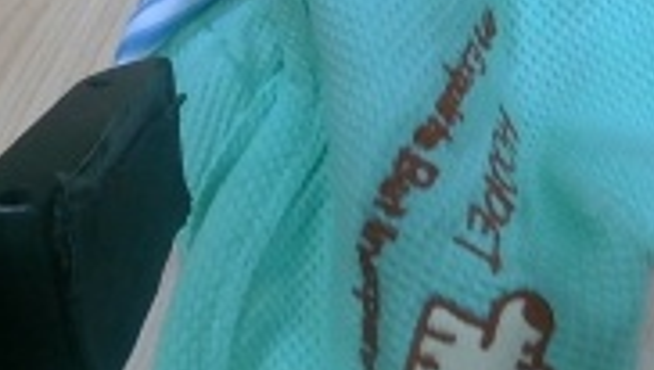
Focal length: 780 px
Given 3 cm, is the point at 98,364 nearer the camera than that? No
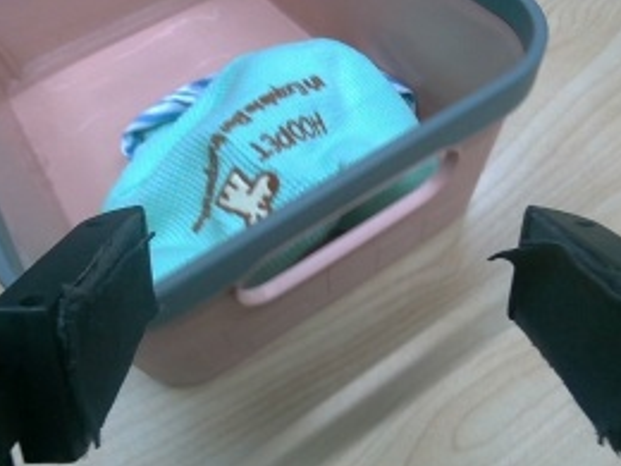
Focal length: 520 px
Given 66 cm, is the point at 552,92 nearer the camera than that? Yes
